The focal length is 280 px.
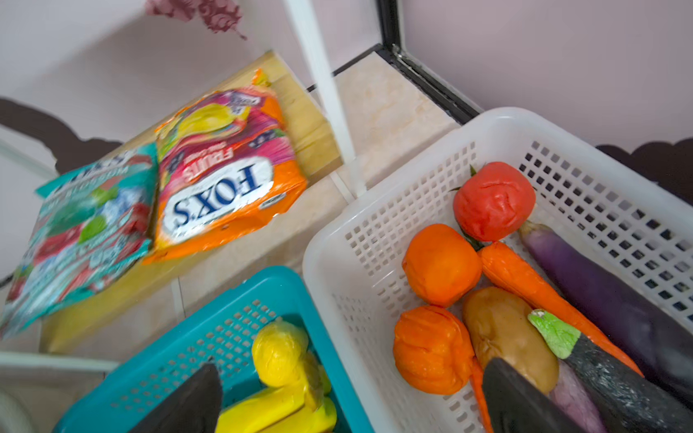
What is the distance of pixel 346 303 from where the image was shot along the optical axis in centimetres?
26.1

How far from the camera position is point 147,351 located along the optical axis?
0.859 ft

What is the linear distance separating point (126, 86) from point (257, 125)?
38.1 cm

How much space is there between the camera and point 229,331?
27.9 cm

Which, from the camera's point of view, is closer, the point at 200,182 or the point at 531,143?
the point at 200,182

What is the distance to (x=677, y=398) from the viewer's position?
195 mm

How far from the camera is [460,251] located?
0.839ft

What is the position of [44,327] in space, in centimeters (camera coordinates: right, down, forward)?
(-24.5, 8.5, 23.0)

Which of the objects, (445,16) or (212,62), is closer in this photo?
(445,16)

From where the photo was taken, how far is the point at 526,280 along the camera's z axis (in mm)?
254

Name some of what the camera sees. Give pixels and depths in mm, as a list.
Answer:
- white basket [396,221]: 298 mm

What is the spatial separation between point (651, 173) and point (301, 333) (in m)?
0.391

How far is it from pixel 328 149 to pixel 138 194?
0.165 metres

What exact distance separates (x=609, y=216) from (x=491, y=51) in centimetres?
27.1

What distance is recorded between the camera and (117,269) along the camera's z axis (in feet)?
0.707

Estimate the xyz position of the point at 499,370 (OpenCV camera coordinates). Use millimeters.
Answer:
(47, 44, 83)

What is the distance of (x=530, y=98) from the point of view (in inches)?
14.57

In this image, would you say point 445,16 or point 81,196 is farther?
point 445,16
